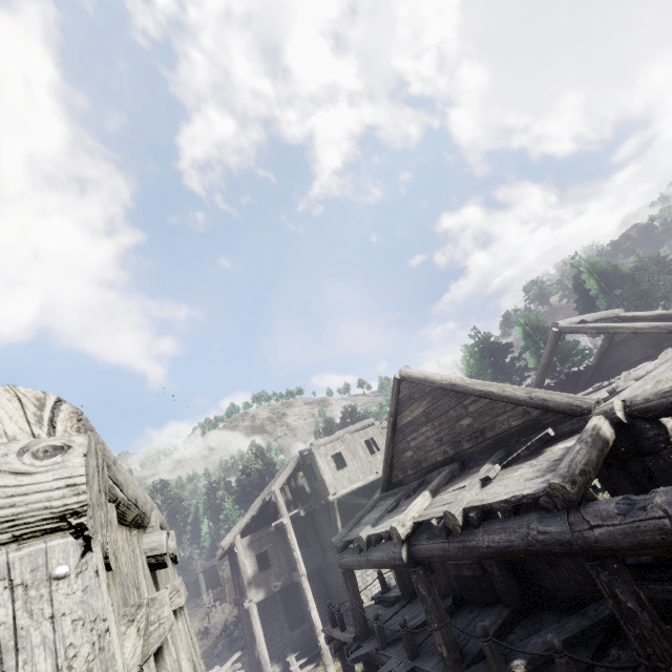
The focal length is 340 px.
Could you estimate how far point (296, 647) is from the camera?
19.5 meters

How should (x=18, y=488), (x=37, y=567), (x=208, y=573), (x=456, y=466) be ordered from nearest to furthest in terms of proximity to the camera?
(x=37, y=567) < (x=18, y=488) < (x=456, y=466) < (x=208, y=573)

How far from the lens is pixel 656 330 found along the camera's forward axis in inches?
477

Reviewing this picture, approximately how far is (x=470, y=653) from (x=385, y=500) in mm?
5258

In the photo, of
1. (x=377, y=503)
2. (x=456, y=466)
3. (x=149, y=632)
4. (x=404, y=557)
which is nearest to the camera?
(x=149, y=632)

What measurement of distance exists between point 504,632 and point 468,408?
459cm

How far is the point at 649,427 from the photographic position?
17.7 ft

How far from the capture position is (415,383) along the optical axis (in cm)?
1000

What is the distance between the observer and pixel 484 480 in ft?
22.2

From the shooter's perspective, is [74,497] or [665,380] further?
[665,380]

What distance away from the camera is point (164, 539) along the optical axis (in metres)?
2.61

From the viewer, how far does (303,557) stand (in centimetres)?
2016

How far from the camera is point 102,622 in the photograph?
1.02m

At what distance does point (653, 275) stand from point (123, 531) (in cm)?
5271

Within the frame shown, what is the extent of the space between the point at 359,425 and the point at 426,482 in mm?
11186

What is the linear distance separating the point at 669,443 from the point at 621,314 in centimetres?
1508

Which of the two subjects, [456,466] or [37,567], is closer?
[37,567]

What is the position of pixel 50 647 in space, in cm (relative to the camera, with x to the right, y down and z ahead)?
(-75, 82, 89)

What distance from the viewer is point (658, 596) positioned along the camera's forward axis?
18.0 feet

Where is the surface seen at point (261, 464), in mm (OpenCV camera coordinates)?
(-13081, 22729, 59375)

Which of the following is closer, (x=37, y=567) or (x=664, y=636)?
(x=37, y=567)

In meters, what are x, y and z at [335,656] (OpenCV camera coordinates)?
(-0.03, 16.78, 17.58)

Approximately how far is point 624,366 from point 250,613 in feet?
76.8
